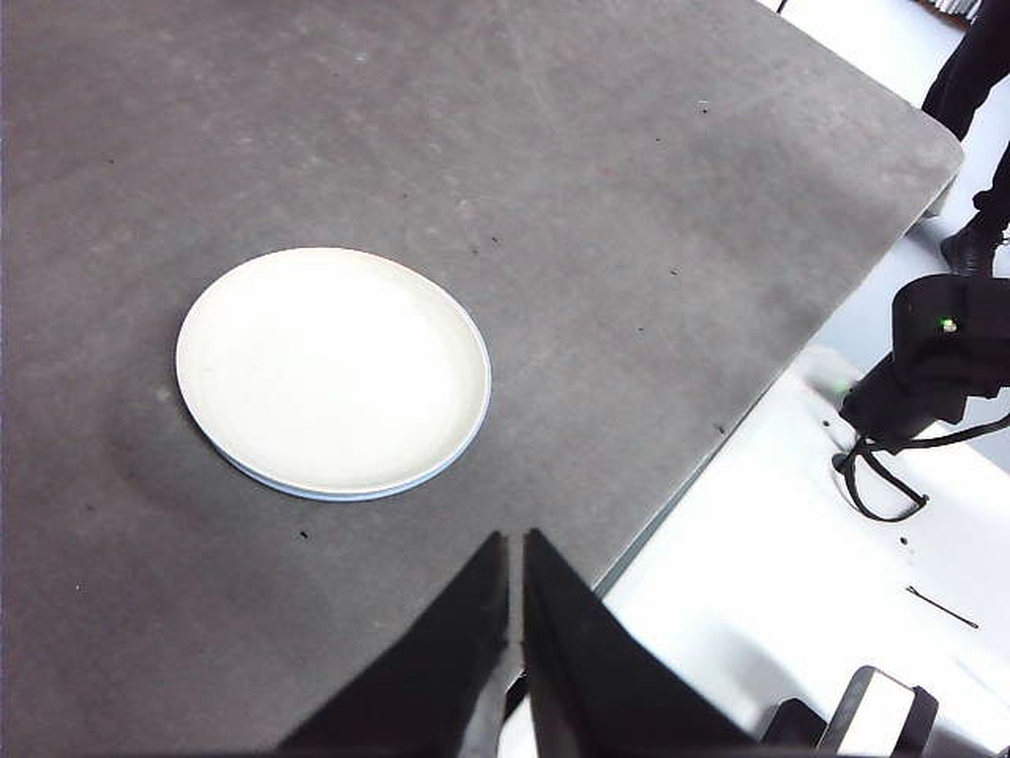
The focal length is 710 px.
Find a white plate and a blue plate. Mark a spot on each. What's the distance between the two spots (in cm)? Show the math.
White plate: pixel (329, 368), depth: about 51.4 cm
Blue plate: pixel (458, 446), depth: about 49.0 cm
Offset in the image plane: about 10.9 cm
Depth offset = 51.4 - 49.0 = 2.4 cm
Total distance = sqrt(offset in the image plane^2 + depth offset^2) = sqrt(10.9^2 + 2.4^2) = 11.2 cm
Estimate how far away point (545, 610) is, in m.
0.093
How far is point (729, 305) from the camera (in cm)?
64.5
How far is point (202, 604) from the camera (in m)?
0.412
